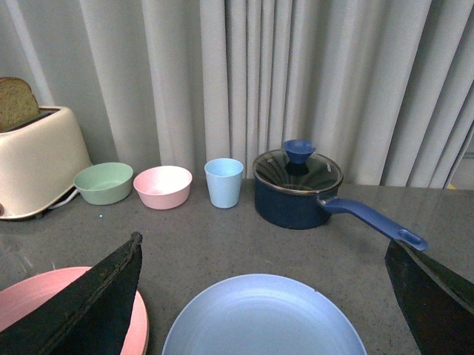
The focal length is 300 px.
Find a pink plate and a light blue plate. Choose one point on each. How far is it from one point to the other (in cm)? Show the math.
Pink plate: at (44, 285), depth ≈ 39.3 cm
Light blue plate: at (262, 318), depth ≈ 37.7 cm
Offset across the image ≈ 29.4 cm
Depth offset = 39.3 − 37.7 = 1.6 cm
Total distance = √(offset across the image² + depth offset²) = √(29.4² + 1.6²) = 29.4 cm
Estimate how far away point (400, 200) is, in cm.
63.6
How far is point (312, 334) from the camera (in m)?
0.358
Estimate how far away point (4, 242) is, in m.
0.502
